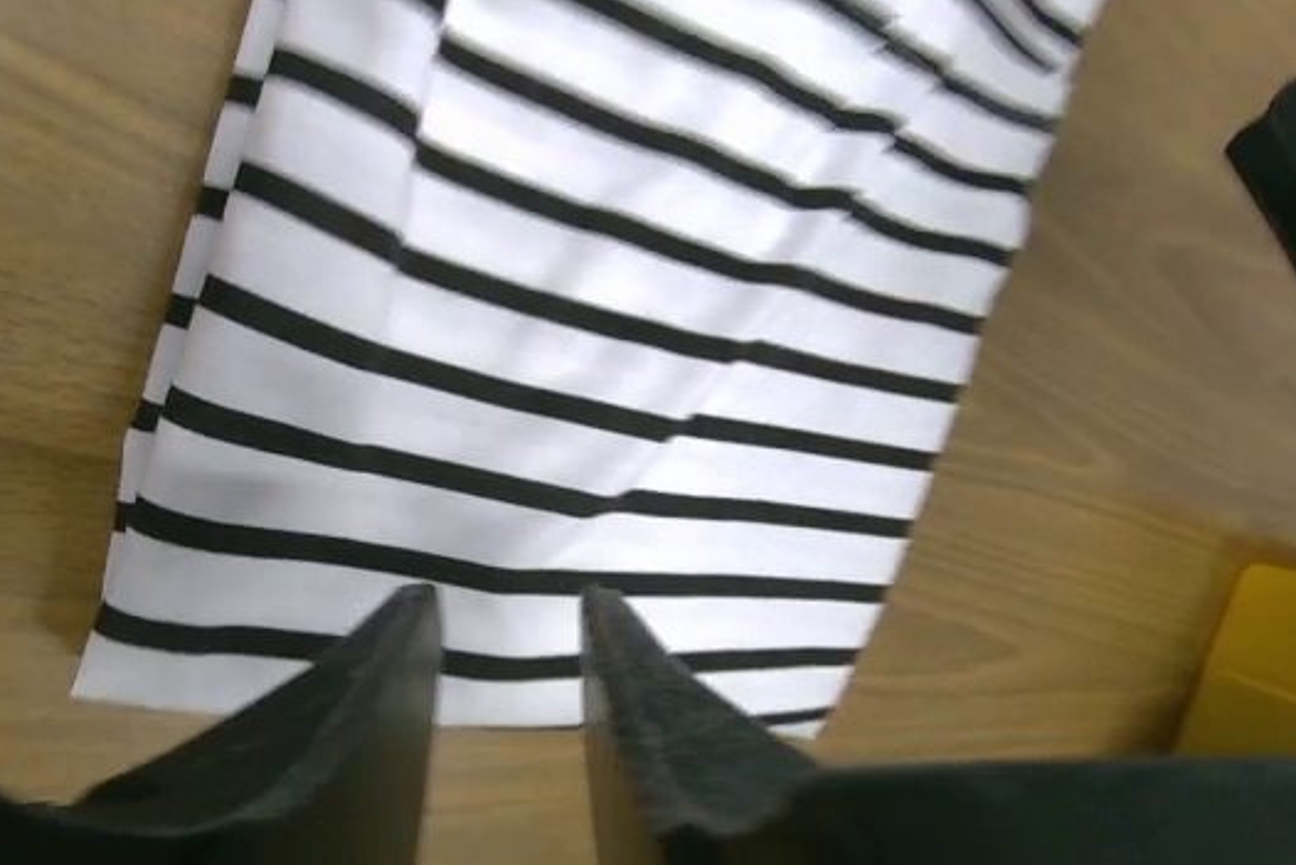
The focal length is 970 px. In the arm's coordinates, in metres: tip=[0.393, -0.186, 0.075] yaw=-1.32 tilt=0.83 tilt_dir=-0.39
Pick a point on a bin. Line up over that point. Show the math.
Bin: pixel (1257, 664)
Going straight down, the gripper lands at: (399, 543)
Offset right in the image ≈ 0.393 m
Offset up in the image ≈ -0.123 m
Image right, in the arm's axes = (cos(yaw), sin(yaw)) = (cos(-1.32), sin(-1.32)) = (0.248, -0.969)
Image up, in the arm's axes = (-sin(yaw), cos(yaw)) = (0.969, 0.248)
Move = offset right × image right + offset up × image up = 0.393 × (0.248, -0.969) + (-0.123) × (0.969, 0.248) = (-0.022, -0.411) m
Goal = tip + move = (0.393, -0.186) + (-0.022, -0.411) = (0.371, -0.597) m
Length of the move = √((-0.022)² + (-0.411)²) = 0.412 m
Lined up already (within 0.02 m)? 0.412 ≥ 0.02, so no
